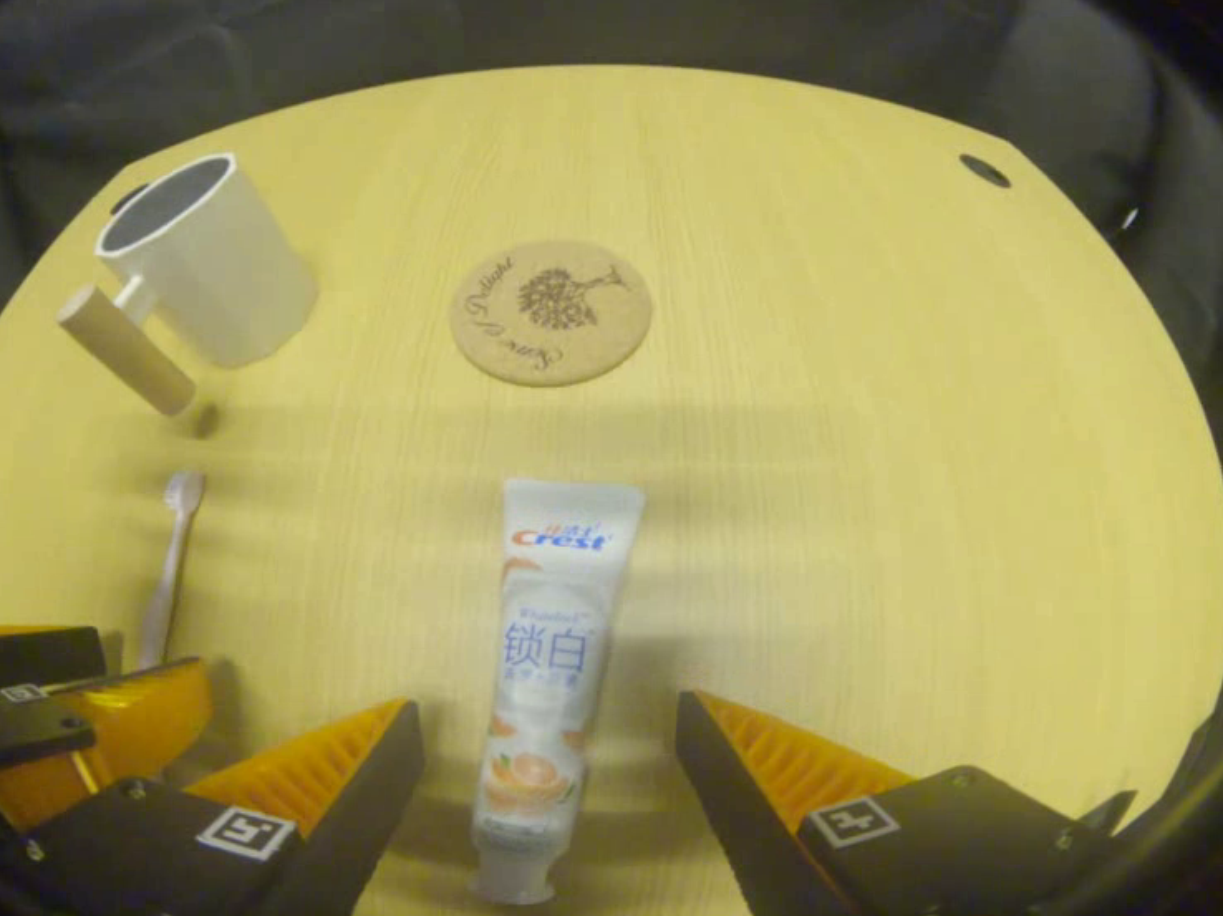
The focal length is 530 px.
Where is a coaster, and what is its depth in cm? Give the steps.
Location: (554, 307)
Edges: (451, 313), (650, 313)
Apparent size = 650 - 451 = 199 px
True size ≈ 8.9 cm
Distance = focal length × true size / apparent size = 530 × 8.9 / 199 = 23.7 cm
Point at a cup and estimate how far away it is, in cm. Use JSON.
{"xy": [193, 244], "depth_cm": 15.2}
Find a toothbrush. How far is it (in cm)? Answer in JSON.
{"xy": [186, 489], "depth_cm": 19.6}
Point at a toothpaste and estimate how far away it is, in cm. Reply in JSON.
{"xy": [569, 517], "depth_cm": 17.6}
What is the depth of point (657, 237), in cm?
24.5
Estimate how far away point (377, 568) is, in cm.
18.4
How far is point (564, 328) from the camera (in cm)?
22.1
